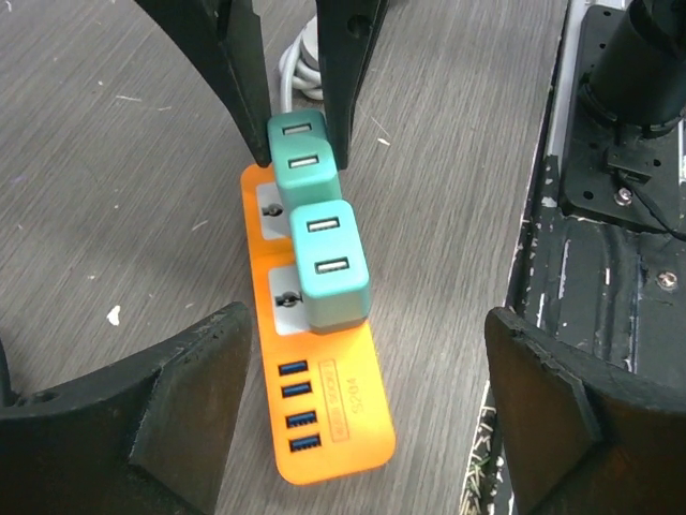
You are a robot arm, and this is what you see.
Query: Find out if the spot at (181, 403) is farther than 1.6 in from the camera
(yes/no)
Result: yes
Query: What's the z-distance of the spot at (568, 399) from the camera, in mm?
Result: 83 mm
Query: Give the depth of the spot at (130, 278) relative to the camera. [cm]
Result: 25.5 cm
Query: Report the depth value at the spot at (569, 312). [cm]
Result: 24.3 cm
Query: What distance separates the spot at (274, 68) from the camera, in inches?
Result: 13.0 in
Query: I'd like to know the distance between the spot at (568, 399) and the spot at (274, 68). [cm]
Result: 30.7 cm
